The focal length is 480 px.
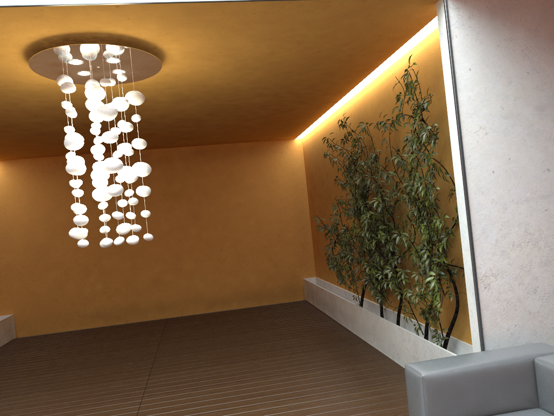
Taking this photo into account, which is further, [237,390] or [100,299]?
[100,299]

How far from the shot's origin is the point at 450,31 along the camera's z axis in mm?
3326

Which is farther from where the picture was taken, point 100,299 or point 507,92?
point 100,299

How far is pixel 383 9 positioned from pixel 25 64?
282 cm

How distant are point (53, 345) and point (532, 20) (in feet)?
23.6

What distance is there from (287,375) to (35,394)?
2.61 m

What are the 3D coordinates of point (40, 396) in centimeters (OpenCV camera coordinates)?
(-241, 192, 489)

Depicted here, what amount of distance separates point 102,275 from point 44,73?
16.7ft

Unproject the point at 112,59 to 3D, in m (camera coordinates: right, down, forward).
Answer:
(-1.29, -1.17, 3.78)

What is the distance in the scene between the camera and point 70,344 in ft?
23.3

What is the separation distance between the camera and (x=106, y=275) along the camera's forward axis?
8.33 metres

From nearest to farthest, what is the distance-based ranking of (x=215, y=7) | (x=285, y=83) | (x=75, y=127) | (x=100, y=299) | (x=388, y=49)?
(x=215, y=7) → (x=388, y=49) → (x=285, y=83) → (x=75, y=127) → (x=100, y=299)

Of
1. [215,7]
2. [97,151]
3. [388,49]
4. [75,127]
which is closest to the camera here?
[215,7]

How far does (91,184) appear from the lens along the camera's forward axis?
8348 millimetres

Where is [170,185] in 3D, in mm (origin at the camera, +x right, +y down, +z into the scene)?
(-1899, -401, 8572)

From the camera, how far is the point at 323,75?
497cm

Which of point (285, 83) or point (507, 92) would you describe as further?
point (285, 83)

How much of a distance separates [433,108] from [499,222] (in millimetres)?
1253

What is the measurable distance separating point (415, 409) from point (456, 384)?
268 millimetres

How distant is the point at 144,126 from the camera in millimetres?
6580

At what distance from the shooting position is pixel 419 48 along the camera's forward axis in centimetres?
426

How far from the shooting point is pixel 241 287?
343 inches

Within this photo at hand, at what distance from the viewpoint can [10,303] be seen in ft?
26.5
